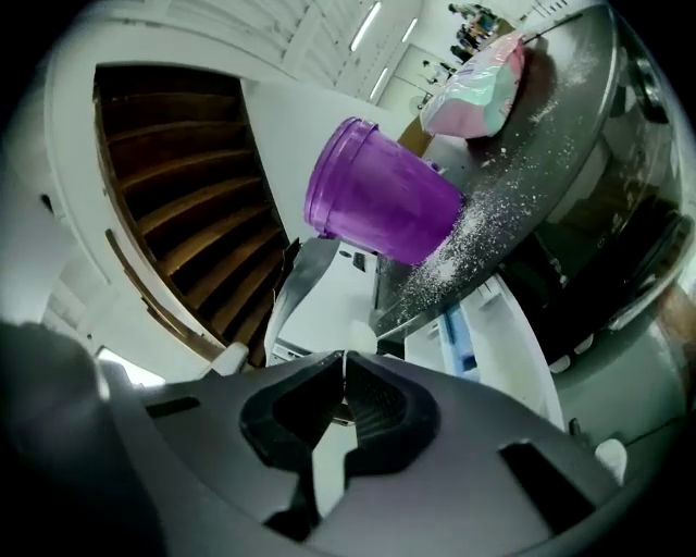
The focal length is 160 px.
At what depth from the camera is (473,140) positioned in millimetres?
180

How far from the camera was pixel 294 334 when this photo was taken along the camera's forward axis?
1.645ft

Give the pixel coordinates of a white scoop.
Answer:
(360, 335)

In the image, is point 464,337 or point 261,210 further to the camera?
point 261,210

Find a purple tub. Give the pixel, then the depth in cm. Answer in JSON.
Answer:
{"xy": [374, 202], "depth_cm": 16.8}

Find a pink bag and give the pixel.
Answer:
(480, 78)

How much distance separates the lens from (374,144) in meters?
0.144

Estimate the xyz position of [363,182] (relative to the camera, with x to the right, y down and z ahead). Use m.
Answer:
(0.017, -0.093, 0.155)

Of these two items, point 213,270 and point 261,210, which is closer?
point 213,270

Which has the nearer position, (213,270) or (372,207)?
(372,207)

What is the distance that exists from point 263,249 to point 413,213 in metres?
1.633

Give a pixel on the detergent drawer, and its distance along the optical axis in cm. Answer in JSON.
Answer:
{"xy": [475, 341], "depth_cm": 13.1}

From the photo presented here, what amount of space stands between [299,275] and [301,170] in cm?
129.6

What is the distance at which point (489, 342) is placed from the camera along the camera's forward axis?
0.408 ft

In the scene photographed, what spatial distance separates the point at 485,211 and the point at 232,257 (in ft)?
4.970

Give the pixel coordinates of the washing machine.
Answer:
(622,245)

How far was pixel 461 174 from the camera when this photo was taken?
7.46 inches

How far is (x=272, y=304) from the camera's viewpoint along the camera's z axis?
1582mm

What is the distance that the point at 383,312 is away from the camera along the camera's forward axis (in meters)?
0.247

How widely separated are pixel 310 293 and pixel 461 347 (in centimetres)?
39.7

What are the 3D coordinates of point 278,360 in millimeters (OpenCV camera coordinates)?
(-271, 348, 576)

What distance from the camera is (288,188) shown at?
1451mm
